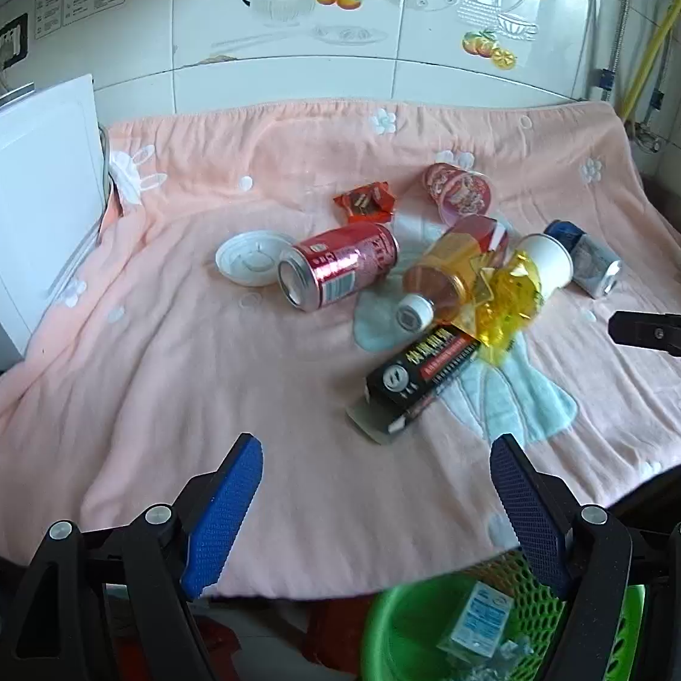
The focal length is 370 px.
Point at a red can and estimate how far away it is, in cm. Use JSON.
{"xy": [335, 264], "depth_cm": 32.0}
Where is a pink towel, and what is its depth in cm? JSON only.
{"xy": [154, 359], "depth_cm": 28.3}
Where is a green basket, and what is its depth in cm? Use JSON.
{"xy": [402, 639], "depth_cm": 37.8}
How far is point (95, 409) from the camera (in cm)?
24.0
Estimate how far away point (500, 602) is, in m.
0.385
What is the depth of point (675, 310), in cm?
43.8
